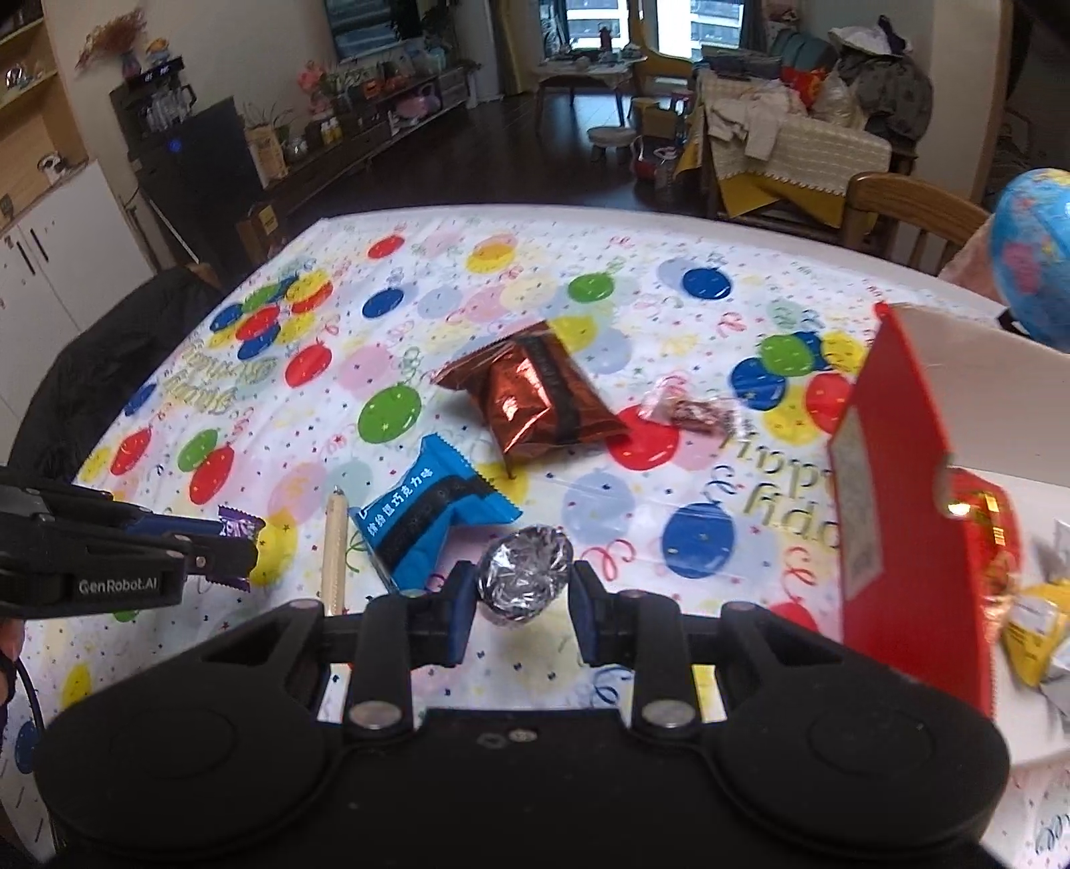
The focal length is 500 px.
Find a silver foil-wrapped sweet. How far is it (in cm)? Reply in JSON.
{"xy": [525, 575], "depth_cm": 14.1}
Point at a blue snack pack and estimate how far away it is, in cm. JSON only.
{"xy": [432, 519], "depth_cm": 23.2}
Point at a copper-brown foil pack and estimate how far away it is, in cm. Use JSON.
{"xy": [536, 402], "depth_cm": 26.6}
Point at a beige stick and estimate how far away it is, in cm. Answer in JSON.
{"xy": [335, 542], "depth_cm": 26.6}
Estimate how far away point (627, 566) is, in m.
0.245
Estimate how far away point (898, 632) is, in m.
0.149
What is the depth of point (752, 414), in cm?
29.6
